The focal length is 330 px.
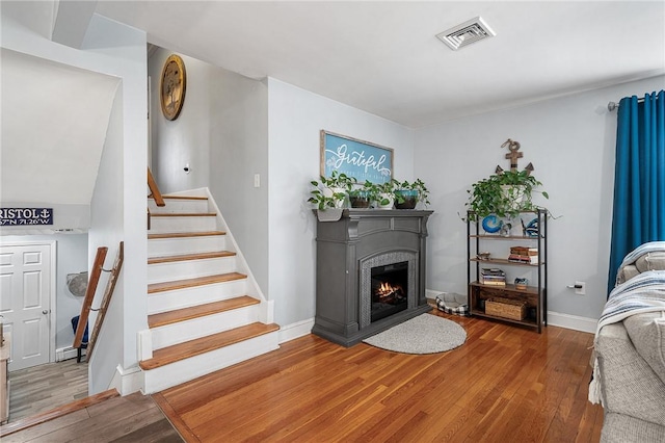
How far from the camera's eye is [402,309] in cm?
360

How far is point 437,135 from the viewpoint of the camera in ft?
14.3

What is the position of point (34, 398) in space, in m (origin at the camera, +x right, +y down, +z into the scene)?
(-3.93, 2.34, 4.34)

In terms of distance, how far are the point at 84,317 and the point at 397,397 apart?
7.91 feet

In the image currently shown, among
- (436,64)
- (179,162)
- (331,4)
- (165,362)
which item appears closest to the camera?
(331,4)

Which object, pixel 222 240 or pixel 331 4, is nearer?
pixel 331 4

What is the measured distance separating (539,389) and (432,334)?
1039 mm

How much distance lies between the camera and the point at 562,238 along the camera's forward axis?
3422 mm

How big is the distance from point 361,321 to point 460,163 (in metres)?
2.40

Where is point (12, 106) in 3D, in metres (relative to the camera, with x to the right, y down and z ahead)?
(-2.12, -0.76, 2.19)

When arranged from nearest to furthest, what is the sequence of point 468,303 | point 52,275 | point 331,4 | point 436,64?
point 331,4, point 436,64, point 468,303, point 52,275

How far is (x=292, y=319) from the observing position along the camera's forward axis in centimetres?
310

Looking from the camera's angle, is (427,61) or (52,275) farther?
(52,275)

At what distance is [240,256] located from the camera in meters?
3.25

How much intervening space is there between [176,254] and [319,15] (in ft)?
7.91

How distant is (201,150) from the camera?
390 centimetres

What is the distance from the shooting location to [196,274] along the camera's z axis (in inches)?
120

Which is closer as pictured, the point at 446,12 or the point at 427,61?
the point at 446,12

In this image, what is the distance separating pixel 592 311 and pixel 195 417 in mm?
3621

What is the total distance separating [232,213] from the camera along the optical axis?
11.1 feet

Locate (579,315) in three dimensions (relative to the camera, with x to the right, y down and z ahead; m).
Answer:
(2.49, 0.95, 3.32)

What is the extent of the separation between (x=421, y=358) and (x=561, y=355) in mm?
1174

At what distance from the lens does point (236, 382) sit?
230cm
